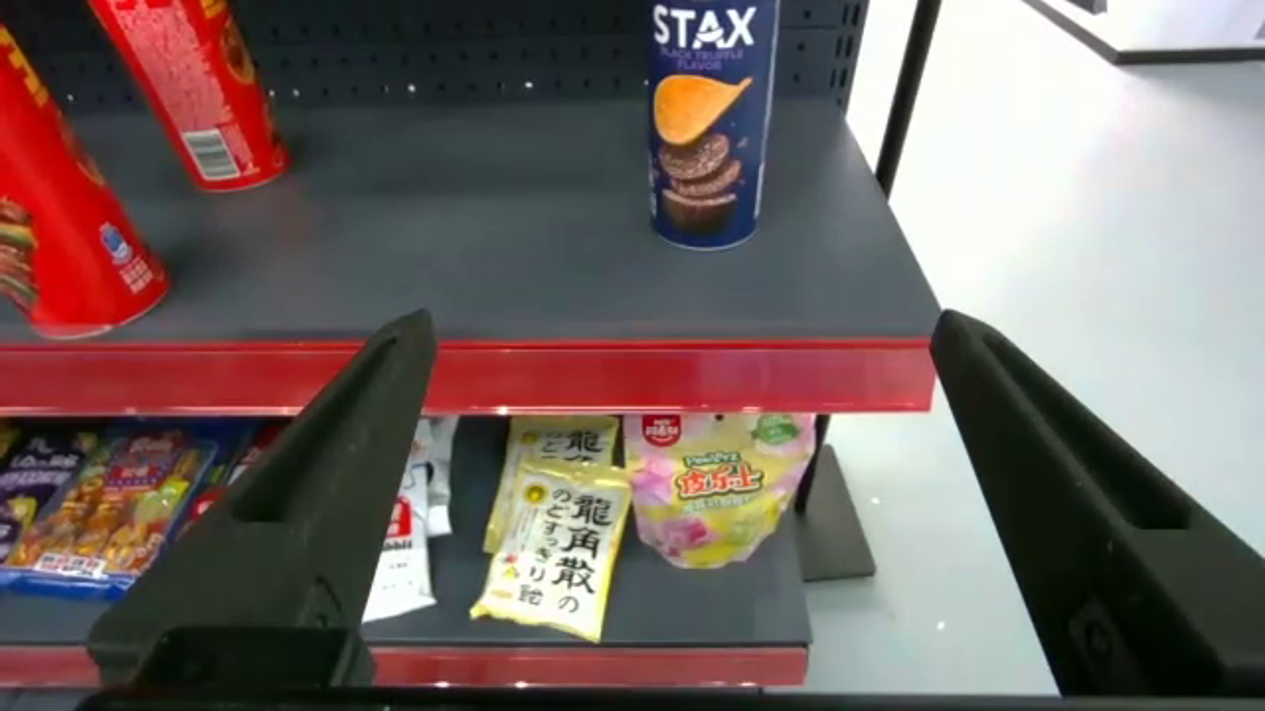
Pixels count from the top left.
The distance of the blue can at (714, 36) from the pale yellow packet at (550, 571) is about 55 centimetres.
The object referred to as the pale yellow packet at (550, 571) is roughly 19 centimetres long.
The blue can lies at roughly 30 centimetres from the camera.
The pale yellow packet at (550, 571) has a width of 12 centimetres.
